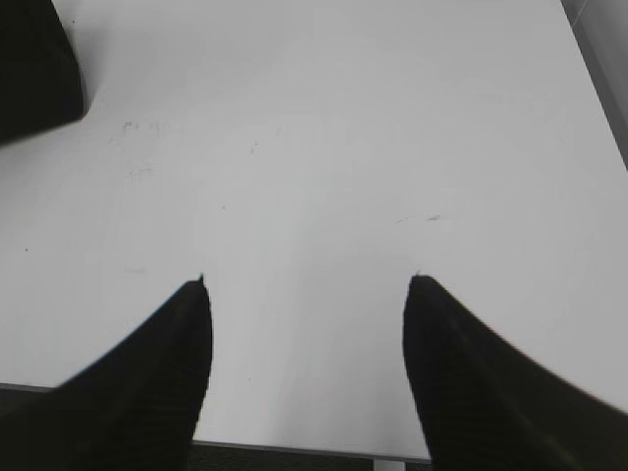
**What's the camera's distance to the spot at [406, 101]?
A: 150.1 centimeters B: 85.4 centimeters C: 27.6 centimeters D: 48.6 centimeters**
D

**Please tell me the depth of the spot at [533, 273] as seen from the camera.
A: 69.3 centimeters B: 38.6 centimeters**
B

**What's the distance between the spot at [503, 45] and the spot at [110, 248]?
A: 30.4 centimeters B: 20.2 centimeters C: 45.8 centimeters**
C

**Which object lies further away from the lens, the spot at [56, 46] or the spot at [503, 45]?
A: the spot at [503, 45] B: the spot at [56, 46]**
A

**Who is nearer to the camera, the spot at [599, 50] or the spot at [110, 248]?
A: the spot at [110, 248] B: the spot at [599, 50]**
A

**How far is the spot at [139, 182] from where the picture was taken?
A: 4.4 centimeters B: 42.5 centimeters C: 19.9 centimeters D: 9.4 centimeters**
B

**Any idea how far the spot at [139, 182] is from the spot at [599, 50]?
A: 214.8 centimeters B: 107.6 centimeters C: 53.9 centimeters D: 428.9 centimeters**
C

